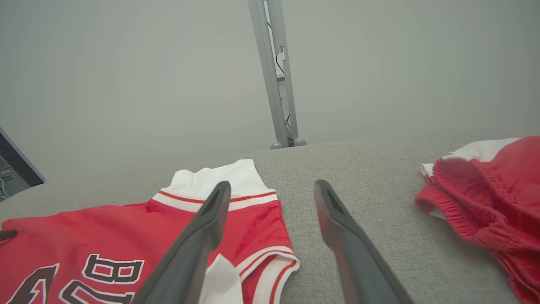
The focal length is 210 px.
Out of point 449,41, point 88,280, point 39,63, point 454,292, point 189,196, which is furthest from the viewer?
point 39,63

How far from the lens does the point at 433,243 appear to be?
0.164 meters

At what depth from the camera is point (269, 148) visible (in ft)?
2.238

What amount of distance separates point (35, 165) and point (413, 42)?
4.425 feet

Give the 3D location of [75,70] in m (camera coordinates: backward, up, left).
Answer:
(-0.592, 0.292, 0.573)

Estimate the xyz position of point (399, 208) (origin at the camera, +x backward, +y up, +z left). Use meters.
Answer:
(-0.199, -0.038, -0.127)

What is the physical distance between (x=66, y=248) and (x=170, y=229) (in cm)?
11.6

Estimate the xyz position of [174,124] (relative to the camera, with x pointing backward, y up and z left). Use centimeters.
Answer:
(-66.1, 14.3, 30.3)

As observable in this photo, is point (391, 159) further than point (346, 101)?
No

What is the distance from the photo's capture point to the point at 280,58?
55.2cm

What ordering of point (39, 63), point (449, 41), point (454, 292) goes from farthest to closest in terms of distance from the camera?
1. point (39, 63)
2. point (449, 41)
3. point (454, 292)

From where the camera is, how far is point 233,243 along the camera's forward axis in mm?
190

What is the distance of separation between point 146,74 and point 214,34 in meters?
0.234

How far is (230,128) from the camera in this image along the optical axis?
0.657m

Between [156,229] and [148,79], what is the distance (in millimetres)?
544

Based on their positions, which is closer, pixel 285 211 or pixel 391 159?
pixel 285 211

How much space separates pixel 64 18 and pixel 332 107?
30.33 inches

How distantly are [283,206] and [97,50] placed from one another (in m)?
0.705

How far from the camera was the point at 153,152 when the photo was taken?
0.719 meters

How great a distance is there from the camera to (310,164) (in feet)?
0.976

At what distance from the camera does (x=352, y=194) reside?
228 mm

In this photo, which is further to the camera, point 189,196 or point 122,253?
point 189,196

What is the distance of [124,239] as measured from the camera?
226 millimetres
